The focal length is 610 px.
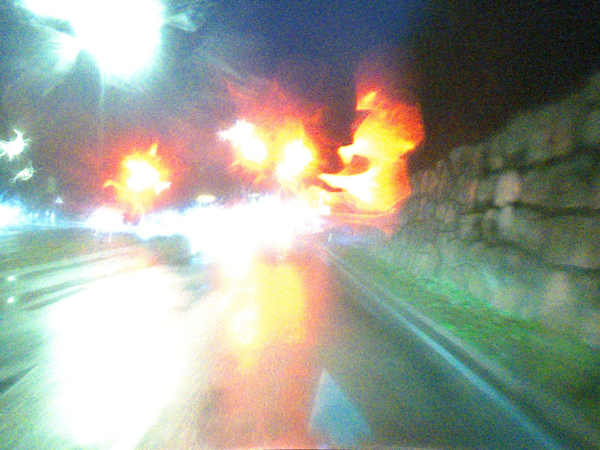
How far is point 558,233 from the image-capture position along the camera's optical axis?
7629mm

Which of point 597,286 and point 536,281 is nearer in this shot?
point 597,286

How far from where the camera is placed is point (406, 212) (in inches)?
692

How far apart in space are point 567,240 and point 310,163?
39.5 m

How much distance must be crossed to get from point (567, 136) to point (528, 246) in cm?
176

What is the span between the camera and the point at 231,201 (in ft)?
184

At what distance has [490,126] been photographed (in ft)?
82.3

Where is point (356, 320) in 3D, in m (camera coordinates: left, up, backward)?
(-0.88, -1.41, -9.39)

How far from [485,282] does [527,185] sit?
6.19 feet

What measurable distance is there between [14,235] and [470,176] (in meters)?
75.8

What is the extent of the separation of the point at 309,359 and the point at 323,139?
40.1 metres

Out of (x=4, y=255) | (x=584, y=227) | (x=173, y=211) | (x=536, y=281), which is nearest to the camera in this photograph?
(x=584, y=227)

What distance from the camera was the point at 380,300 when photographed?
465 inches

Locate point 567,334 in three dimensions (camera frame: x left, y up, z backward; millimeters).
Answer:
(-3000, -1172, -6768)

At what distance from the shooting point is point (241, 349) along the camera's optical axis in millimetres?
7151

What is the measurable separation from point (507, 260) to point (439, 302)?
1823mm

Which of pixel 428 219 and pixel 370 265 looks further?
pixel 370 265

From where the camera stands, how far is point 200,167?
55.5 metres

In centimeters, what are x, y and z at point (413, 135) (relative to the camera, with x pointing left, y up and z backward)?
(-564, 421, -2990)

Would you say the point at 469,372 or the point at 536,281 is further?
the point at 536,281

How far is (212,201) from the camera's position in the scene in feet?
183

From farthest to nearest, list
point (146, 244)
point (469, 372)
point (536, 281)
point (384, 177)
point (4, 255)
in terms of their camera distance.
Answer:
point (384, 177)
point (146, 244)
point (4, 255)
point (536, 281)
point (469, 372)

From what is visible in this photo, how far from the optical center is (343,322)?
9.23 m
